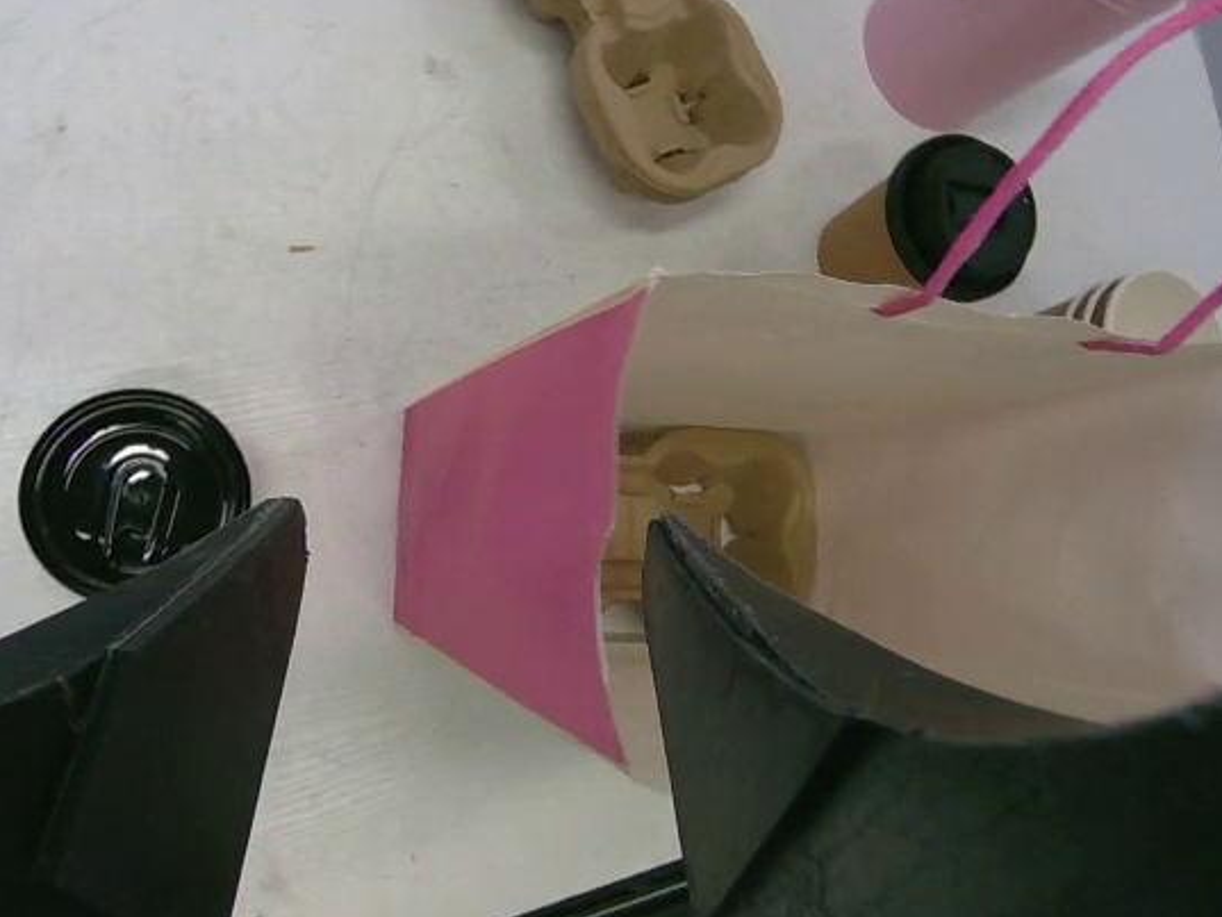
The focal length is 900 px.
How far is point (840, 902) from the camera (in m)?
0.065
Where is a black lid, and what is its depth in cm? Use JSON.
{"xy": [137, 472], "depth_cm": 37.8}
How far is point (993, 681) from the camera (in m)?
0.340
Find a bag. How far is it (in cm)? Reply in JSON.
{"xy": [1022, 481], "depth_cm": 33.4}
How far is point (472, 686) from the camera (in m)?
0.447
